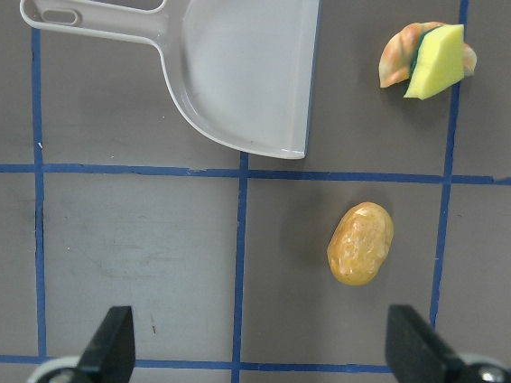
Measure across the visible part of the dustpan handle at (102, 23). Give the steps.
Physical span ≈ 13.2 cm
Opposite edges: (27, 23), (166, 23)
Apparent span = 166 - 27 = 139 px
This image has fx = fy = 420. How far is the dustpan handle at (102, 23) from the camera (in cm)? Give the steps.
Depth = focal length · physical span / apparent span = 420 · 13.2 / 139 = 39.9 cm
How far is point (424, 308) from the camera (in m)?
0.511
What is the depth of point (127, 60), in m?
0.476
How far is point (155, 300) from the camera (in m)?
0.509
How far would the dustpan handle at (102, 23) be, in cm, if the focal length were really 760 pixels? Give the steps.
Depth = focal length · physical span / apparent span = 760 · 13.2 / 139 = 72.2 cm
